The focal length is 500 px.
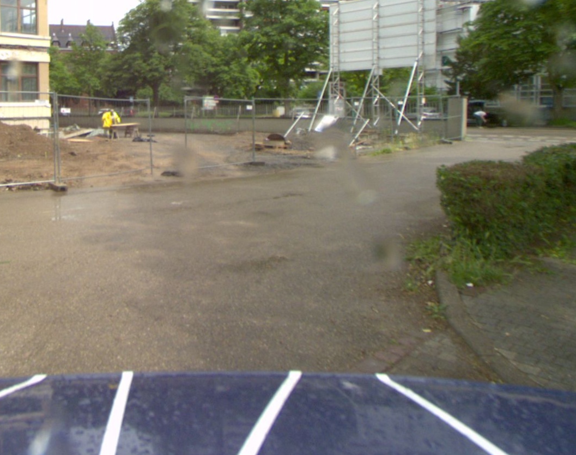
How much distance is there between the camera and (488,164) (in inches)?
705

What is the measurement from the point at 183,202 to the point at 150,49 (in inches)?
1304

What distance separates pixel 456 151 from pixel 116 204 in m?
16.9

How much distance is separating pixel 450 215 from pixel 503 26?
38729 millimetres

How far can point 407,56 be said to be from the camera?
24667 millimetres

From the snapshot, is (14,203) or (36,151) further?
(36,151)

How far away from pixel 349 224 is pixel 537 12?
5965 millimetres

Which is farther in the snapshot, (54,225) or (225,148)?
(225,148)

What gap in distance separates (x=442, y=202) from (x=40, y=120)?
2805 cm

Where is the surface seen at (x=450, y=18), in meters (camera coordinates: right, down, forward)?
(16.55, -22.29, 57.46)

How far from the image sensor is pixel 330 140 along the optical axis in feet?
80.1

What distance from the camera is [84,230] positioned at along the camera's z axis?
271 inches

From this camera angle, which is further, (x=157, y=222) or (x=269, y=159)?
(x=269, y=159)

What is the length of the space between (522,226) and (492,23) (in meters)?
38.8

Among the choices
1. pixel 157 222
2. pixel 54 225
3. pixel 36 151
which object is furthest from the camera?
pixel 36 151

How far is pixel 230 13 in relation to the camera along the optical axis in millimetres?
74187

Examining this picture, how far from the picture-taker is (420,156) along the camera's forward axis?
20.5 m

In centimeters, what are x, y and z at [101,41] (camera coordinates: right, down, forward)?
(-1845, -1846, 4572)

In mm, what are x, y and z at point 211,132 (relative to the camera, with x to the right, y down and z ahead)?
(-4972, -6064, 32499)

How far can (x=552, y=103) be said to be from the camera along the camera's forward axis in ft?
167

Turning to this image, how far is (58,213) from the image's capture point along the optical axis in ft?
25.9

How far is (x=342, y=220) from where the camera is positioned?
8.64m

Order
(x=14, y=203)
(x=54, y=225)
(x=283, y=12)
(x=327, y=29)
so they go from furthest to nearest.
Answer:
(x=283, y=12), (x=327, y=29), (x=14, y=203), (x=54, y=225)
